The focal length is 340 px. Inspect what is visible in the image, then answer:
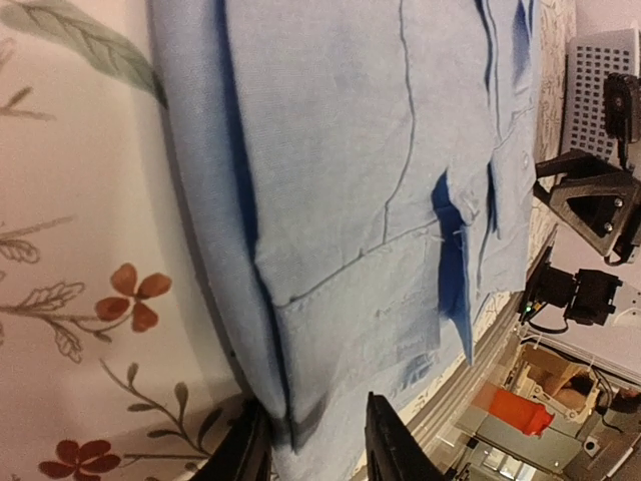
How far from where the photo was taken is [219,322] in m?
0.075

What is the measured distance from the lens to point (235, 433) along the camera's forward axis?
0.229 feet

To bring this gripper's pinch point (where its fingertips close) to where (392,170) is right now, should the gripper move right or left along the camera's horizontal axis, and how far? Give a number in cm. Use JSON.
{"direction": "right", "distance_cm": 2.0}

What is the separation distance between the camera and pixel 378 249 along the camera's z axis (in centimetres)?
9.8

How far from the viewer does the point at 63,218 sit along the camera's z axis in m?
0.046

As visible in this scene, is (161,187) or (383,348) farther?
(383,348)

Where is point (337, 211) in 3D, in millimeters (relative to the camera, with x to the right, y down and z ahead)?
(5, -6, 81)

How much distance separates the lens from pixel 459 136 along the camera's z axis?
112 mm

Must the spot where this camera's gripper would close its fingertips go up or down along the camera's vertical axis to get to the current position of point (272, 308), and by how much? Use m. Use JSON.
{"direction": "up", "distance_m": 0.035}

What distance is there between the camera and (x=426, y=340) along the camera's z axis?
143 mm

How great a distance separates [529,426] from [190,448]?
91.2 centimetres

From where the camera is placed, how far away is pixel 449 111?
0.343ft

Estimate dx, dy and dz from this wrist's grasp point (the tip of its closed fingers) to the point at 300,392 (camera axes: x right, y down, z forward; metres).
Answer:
(-0.005, -0.006, -0.001)

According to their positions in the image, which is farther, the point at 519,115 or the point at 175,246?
the point at 519,115

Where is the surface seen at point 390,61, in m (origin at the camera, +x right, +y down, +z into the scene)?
(0.019, -0.045, 0.079)

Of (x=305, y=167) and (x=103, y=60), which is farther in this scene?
(x=305, y=167)

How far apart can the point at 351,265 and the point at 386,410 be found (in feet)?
0.132

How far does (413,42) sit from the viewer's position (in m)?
0.085

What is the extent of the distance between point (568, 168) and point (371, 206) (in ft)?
0.815

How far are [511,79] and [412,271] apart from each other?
4.62 inches

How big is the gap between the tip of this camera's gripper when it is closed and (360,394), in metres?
0.034

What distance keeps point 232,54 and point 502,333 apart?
0.450 meters

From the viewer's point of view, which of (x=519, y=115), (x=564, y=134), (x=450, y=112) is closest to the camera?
(x=450, y=112)

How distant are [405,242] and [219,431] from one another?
0.081m

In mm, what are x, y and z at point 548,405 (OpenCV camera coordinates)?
(914, 669, 1023)

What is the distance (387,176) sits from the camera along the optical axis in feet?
0.296

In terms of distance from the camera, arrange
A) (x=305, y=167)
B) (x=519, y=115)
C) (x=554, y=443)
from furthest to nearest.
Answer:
(x=554, y=443) → (x=519, y=115) → (x=305, y=167)
